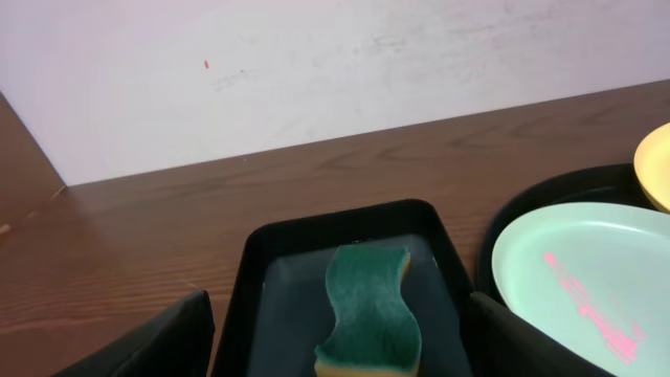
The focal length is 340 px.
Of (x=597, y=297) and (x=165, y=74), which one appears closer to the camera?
(x=597, y=297)

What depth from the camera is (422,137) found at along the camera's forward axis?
550 millimetres

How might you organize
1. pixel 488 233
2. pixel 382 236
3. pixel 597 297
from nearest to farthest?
pixel 597 297
pixel 488 233
pixel 382 236

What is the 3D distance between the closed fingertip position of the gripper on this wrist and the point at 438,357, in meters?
0.186

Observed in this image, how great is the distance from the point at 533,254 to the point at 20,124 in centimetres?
78.6

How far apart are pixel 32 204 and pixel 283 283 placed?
53.8cm

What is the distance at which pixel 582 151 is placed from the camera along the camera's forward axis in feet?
1.421

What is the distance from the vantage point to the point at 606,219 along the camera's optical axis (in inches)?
12.08

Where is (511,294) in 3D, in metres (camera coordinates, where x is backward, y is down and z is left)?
(-0.271, 0.085, -0.140)

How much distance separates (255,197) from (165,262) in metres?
0.144

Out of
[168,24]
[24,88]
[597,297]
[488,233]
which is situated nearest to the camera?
[597,297]

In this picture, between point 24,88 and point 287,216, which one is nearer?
point 287,216

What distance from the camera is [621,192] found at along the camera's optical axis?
0.347m

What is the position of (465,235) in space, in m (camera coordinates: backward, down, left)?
(-0.345, 0.047, -0.130)

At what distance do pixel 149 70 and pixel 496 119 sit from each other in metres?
0.566

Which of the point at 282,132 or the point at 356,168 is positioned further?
the point at 282,132

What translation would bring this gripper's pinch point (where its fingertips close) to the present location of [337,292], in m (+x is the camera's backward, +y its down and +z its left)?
(-0.181, 0.050, -0.001)

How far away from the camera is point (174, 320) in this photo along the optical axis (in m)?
0.077

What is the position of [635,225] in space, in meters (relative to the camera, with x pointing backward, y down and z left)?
(-0.296, 0.032, -0.263)

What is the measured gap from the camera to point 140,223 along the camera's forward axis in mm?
483

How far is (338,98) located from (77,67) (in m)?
0.415

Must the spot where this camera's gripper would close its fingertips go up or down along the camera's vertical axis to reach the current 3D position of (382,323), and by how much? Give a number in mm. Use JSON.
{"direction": "down", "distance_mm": 63}

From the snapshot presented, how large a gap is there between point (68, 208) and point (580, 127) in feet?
2.682

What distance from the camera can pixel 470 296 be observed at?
0.092 m

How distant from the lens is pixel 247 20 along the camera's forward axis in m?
0.502

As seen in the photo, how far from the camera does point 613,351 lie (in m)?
0.223

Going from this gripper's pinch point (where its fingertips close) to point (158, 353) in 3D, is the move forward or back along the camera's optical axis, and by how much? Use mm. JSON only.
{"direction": "back", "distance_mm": 26}
